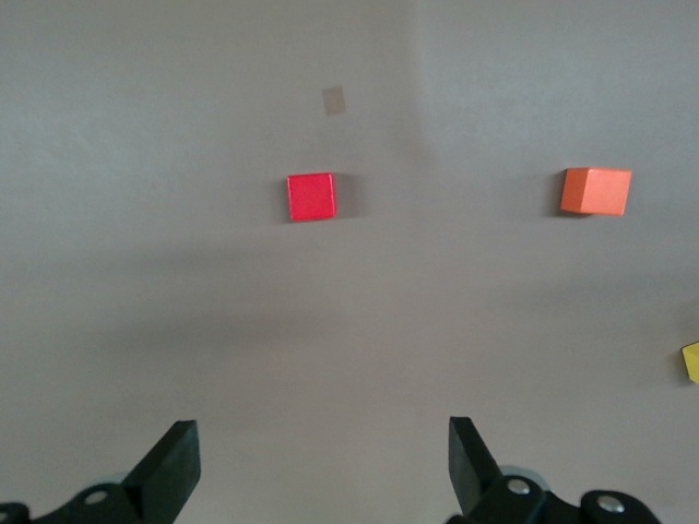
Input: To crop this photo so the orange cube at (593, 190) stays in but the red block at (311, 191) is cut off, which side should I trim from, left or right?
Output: left
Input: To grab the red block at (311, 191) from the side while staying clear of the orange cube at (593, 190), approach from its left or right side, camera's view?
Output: left
